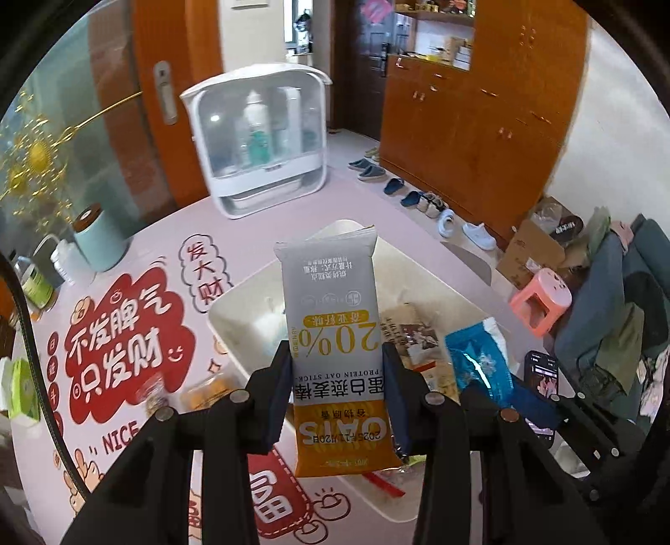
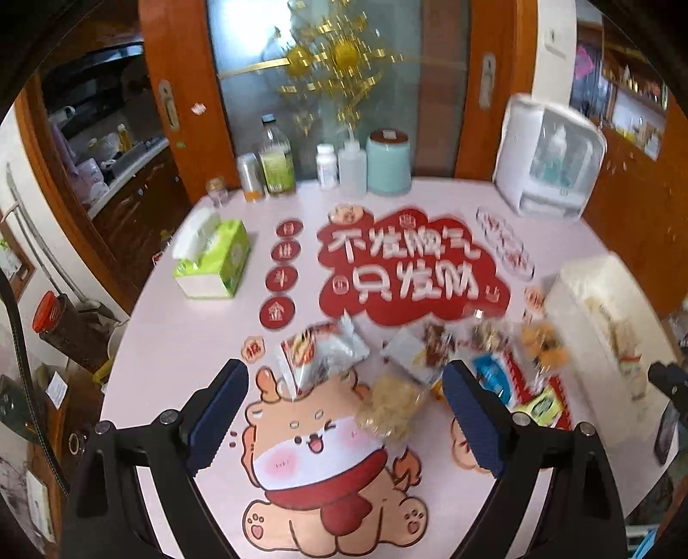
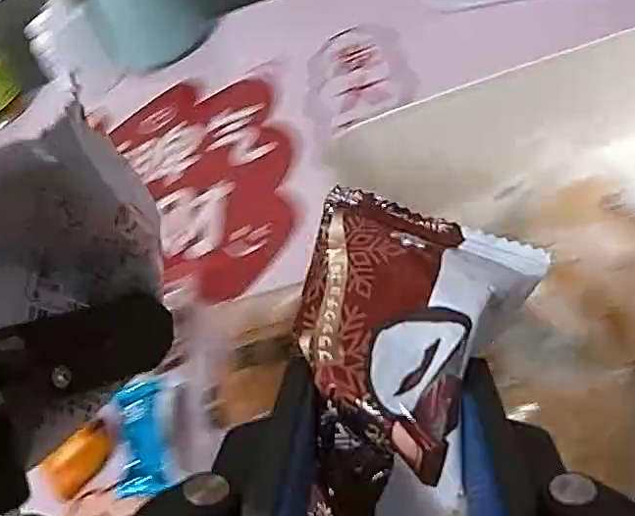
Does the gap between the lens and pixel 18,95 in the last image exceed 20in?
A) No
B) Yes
B
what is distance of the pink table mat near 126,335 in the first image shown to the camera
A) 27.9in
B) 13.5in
B
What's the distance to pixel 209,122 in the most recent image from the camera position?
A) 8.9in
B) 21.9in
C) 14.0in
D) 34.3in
B
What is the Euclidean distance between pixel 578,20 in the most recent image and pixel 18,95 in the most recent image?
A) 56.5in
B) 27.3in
B
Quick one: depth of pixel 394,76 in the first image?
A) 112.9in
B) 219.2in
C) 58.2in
C
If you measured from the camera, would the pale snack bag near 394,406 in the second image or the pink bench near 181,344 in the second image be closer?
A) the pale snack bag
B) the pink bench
A
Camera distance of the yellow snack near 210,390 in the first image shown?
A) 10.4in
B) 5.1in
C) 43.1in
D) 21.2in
A
